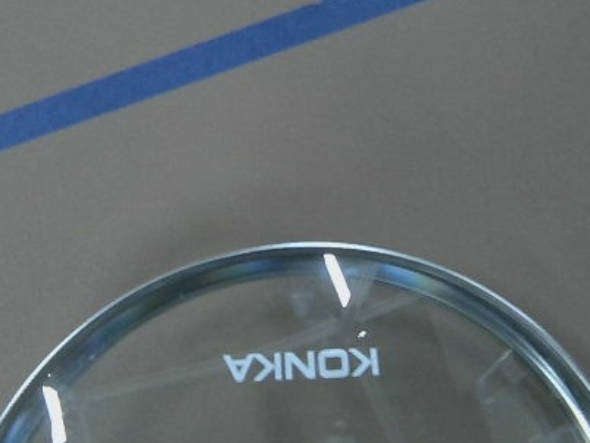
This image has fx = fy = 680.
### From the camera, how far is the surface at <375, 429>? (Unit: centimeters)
18.5 centimeters

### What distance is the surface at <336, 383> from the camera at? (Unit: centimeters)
18.6 centimeters

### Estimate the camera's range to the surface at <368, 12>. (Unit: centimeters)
19.5 centimeters

